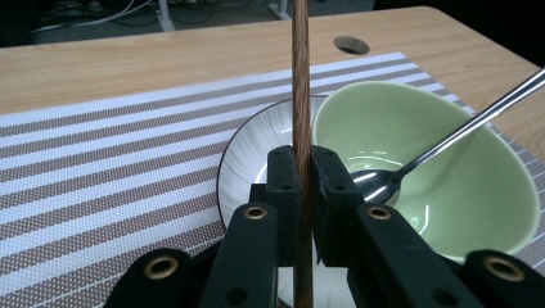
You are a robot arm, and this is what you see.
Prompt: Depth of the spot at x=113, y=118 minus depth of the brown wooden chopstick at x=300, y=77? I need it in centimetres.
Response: around 14.6 centimeters

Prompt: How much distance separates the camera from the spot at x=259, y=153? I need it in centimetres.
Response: around 21.4 centimeters

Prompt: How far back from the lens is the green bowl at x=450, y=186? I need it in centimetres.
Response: around 19.0 centimeters

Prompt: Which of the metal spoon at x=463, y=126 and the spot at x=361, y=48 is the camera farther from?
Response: the spot at x=361, y=48

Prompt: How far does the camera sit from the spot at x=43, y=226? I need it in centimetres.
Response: around 17.3 centimeters

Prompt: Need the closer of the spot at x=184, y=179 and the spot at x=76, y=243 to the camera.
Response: the spot at x=76, y=243

